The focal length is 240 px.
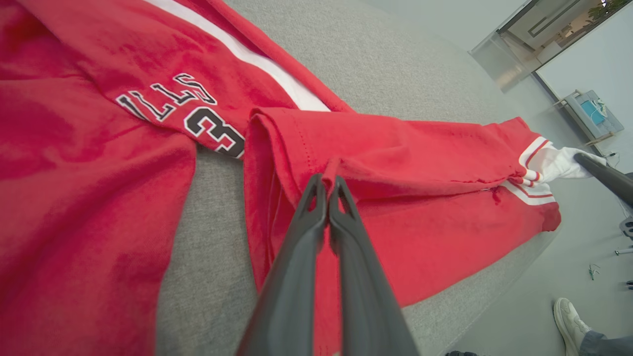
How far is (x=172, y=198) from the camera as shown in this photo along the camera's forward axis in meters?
0.102

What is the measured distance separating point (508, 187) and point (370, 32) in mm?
262

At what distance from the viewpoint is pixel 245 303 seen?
11.6 centimetres

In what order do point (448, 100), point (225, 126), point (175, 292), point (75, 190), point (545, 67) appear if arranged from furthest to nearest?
point (545, 67) > point (448, 100) > point (225, 126) > point (175, 292) > point (75, 190)

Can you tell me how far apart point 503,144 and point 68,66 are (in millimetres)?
389

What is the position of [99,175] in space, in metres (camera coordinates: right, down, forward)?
(-0.075, 0.002, 0.081)

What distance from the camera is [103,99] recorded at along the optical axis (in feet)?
0.340

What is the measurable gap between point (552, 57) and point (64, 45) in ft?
14.196

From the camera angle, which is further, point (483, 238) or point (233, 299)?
point (483, 238)

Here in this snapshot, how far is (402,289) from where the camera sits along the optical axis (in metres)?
0.162

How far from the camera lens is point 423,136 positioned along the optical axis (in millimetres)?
225

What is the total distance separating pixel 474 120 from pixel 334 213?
34.3cm

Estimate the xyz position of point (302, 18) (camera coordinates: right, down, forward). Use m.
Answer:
(-0.015, -0.159, 0.247)

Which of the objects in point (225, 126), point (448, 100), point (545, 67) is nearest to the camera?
point (225, 126)

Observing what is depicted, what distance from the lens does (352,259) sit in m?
0.067

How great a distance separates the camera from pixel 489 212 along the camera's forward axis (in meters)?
0.248

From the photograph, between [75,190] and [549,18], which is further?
[549,18]

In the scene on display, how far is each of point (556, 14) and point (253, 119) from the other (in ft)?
15.300

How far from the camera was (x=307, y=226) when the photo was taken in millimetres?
77

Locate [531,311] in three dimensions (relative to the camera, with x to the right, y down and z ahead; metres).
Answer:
(0.730, 0.475, 0.774)

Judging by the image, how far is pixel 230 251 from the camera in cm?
12.1

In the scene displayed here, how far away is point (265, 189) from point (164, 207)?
47 mm
